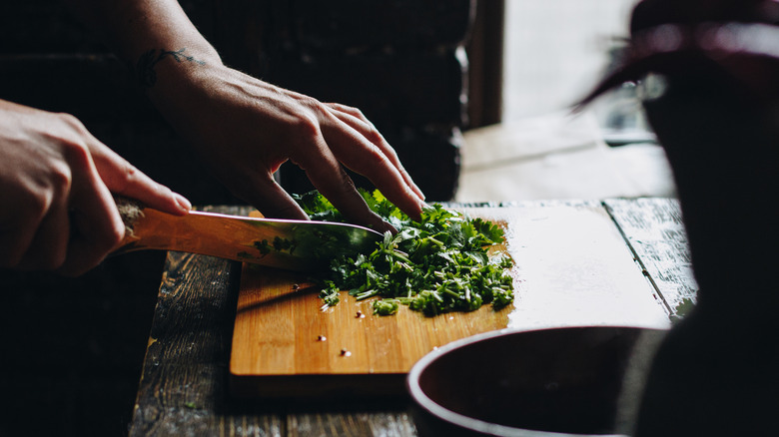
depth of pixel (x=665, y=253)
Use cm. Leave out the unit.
83.9
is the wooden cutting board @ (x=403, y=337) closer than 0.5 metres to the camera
No.
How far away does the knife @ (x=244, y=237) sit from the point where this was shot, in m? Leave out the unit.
0.763
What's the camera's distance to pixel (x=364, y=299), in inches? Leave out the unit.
29.9
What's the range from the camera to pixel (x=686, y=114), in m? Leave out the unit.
0.487
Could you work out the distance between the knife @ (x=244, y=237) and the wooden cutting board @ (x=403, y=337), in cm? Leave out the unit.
14.4
